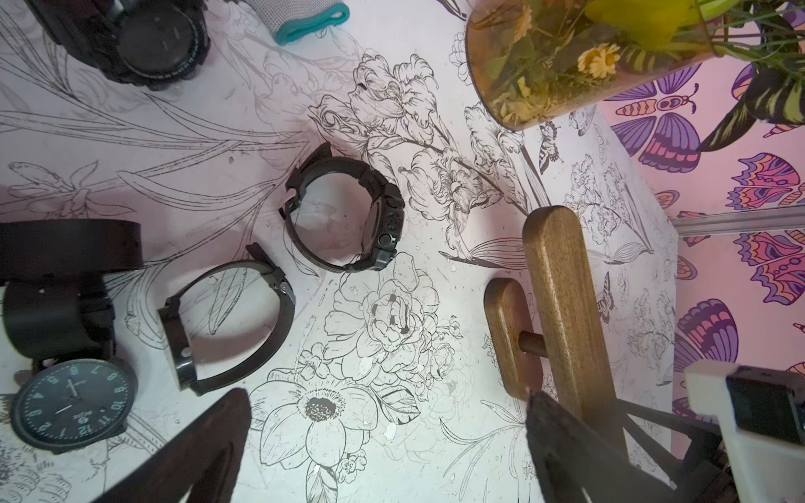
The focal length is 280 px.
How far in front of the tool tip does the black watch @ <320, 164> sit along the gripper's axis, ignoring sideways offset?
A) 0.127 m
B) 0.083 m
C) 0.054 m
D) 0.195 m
A
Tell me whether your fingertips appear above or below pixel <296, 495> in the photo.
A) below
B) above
B
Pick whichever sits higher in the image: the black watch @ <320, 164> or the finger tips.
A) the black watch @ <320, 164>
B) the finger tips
A
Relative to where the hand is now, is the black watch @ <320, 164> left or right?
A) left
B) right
A
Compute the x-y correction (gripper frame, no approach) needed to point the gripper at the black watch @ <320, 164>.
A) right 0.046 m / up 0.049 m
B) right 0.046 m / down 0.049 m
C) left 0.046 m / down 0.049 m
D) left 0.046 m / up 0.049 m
D
